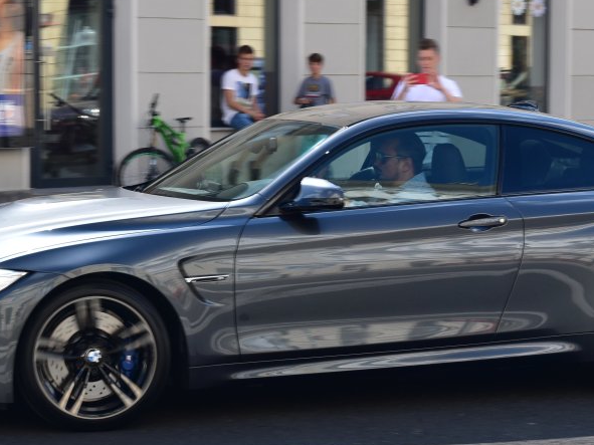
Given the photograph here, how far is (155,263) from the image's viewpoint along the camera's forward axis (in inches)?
250

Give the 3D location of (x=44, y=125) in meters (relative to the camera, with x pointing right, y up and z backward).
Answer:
(-2.91, 1.13, -16.99)

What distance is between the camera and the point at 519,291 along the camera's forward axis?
22.9ft

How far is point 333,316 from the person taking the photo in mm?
6637

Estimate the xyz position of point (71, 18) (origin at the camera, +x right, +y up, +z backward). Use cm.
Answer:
(-262, 237, -1709)

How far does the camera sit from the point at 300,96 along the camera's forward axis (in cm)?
1786

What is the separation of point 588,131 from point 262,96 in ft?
37.0

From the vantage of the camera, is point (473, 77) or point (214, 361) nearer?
point (214, 361)

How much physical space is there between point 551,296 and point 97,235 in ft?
7.21

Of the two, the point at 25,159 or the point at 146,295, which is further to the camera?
the point at 25,159

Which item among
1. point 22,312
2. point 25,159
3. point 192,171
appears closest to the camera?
point 22,312

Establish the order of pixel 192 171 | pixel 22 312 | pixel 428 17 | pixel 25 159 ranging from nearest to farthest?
pixel 22 312 < pixel 192 171 < pixel 25 159 < pixel 428 17

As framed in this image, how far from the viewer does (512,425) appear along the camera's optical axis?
21.9 ft

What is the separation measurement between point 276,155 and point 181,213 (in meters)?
0.69

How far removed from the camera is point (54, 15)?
16978 mm

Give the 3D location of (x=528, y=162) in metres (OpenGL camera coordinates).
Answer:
(1.12, 0.29, -7.20)

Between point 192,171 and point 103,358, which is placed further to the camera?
point 192,171

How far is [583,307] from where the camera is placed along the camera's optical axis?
23.4ft

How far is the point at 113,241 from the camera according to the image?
20.8ft

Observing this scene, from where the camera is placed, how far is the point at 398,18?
19659 millimetres

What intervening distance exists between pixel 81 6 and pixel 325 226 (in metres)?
11.1

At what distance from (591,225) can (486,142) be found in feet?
2.10

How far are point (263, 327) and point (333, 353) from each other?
0.35 m
